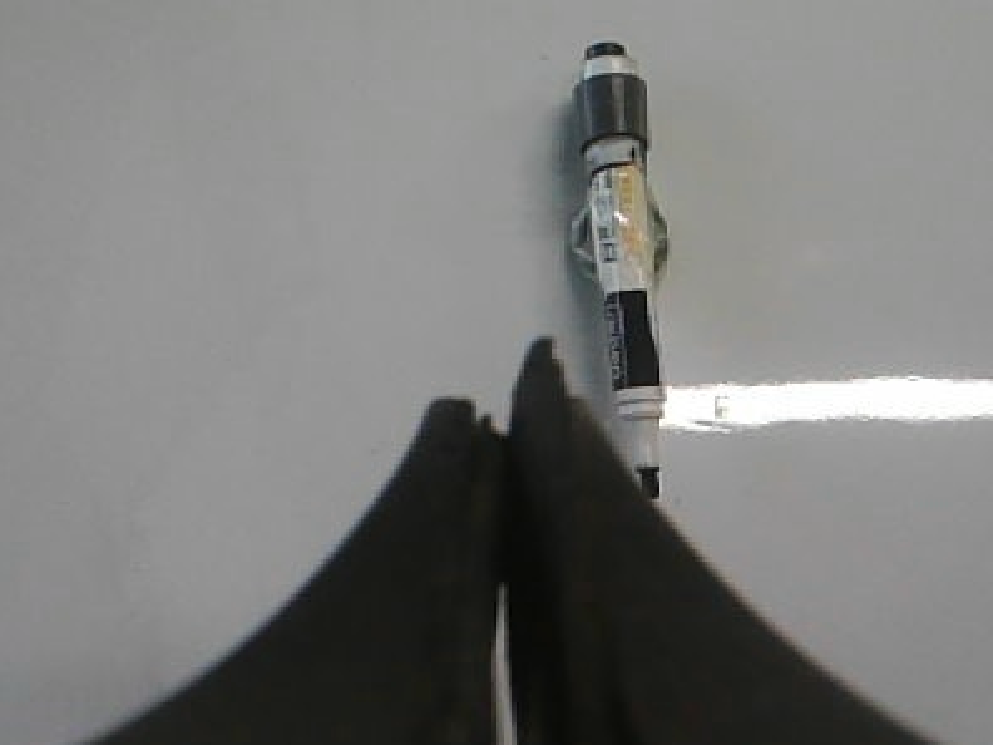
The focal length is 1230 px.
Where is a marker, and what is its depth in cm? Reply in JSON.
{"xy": [620, 234], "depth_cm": 36.3}
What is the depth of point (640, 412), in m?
0.348
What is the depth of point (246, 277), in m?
0.386
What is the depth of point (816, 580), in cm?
36.1
